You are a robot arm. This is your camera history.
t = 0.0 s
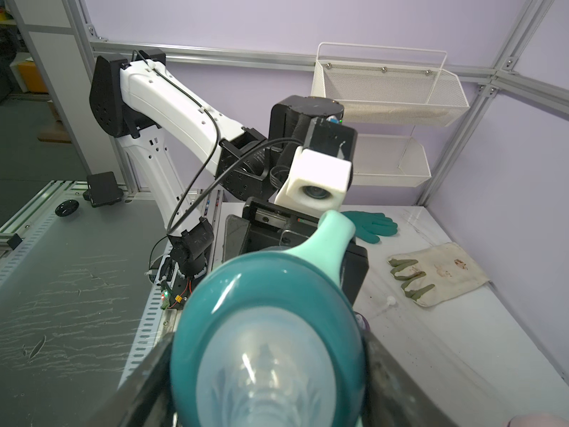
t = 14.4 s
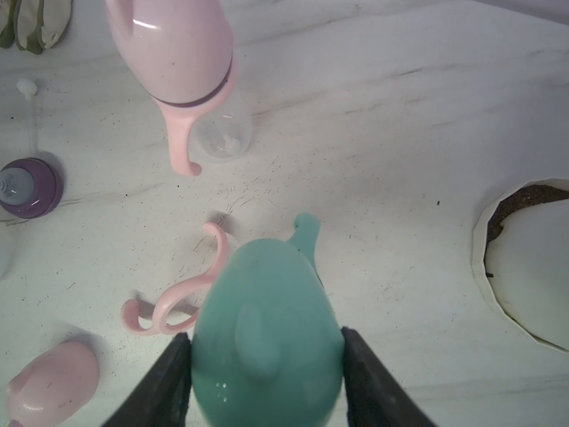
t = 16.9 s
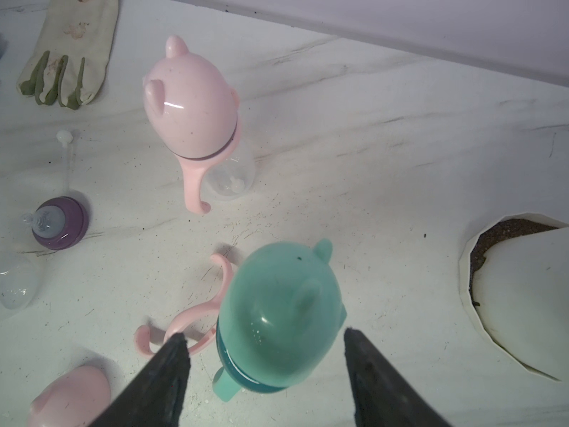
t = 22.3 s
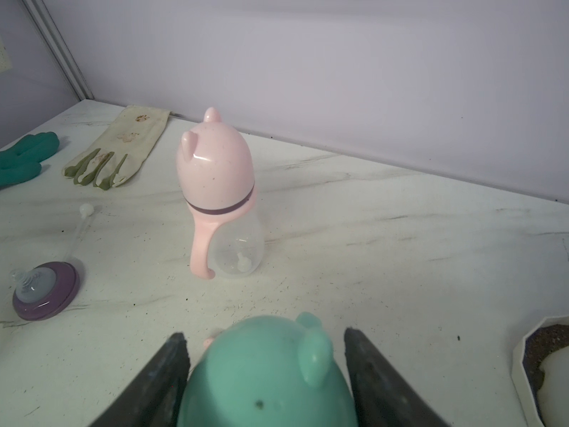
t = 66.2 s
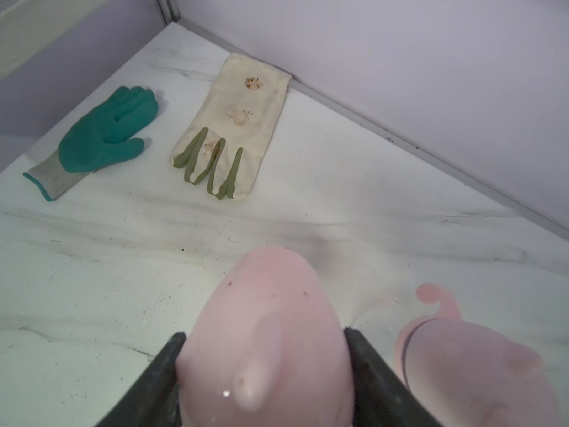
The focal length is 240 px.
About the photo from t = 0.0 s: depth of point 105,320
The picture puts point 105,320 at a depth of 46.8 cm.
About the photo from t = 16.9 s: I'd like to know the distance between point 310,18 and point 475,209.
The direct distance between point 310,18 and point 475,209 works out to 37.0 cm.
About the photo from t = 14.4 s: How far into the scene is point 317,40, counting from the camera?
The depth at point 317,40 is 31.1 cm.
